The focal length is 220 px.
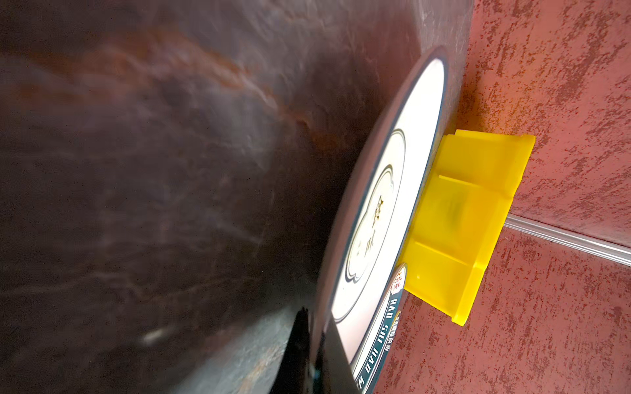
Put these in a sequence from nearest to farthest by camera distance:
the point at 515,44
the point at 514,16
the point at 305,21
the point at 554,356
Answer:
the point at 305,21 < the point at 514,16 < the point at 515,44 < the point at 554,356

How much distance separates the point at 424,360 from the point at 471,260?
1.934 feet

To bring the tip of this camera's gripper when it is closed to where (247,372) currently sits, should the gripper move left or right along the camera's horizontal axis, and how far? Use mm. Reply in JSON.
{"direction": "left", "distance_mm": 27}

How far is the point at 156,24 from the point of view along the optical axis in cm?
3.9

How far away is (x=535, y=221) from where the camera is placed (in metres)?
0.661

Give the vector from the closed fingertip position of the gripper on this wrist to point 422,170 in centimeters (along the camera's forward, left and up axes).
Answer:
(9.9, -9.6, 7.1)

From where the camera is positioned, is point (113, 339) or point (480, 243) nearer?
point (113, 339)

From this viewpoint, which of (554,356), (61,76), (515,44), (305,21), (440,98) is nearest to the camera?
(61,76)

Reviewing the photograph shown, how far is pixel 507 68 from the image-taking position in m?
0.317

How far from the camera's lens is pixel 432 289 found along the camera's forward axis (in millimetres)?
307

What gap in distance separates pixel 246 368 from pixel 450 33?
27.3cm

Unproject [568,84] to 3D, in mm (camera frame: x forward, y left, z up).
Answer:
(296, -342, 140)

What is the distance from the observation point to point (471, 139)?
11.99 inches

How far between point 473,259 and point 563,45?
0.262 meters

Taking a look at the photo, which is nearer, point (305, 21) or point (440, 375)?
point (305, 21)

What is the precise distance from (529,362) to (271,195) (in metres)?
0.892

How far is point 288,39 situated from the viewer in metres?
0.062

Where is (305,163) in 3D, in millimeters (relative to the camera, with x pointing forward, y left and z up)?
(84, 3, 11)

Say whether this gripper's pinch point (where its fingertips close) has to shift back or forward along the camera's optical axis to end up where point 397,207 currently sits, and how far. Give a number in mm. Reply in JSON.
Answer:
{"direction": "forward", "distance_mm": 88}

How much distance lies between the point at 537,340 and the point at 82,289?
927mm

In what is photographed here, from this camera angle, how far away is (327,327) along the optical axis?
0.079 meters

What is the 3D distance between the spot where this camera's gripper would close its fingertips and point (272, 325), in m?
0.018

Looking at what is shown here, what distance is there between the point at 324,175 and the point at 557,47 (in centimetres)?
37.4

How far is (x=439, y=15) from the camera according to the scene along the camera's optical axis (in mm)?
161

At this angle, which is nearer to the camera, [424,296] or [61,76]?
[61,76]

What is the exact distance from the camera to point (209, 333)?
70 millimetres

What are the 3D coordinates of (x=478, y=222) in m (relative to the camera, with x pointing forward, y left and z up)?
(0.282, -0.211, -0.031)
